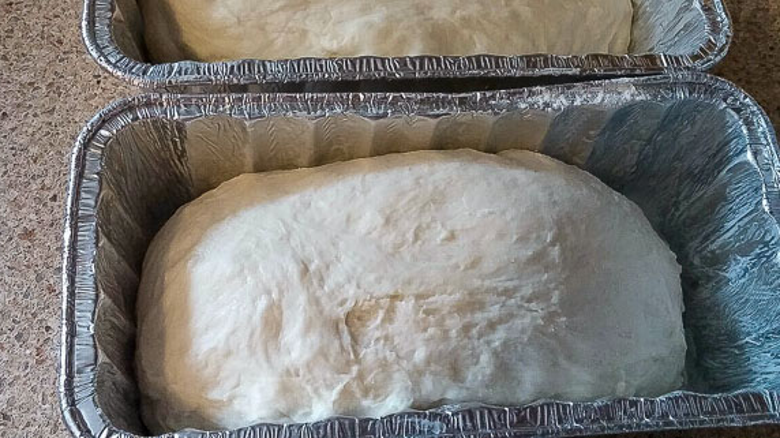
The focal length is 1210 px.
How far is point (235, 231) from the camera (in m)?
0.418
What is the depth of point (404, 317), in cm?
39.6
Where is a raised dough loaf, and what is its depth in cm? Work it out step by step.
Pixel: (402, 294)
Opposite edges: (141, 310), (677, 273)
Apparent size = sqrt((677 - 141)^2 + (310 - 273)^2) = 537 px
Physical size: about 18.0 cm
Depth = focal length * physical size / apparent size = 1210 * 18.0 / 537 = 40.6 cm
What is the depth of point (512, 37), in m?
0.473
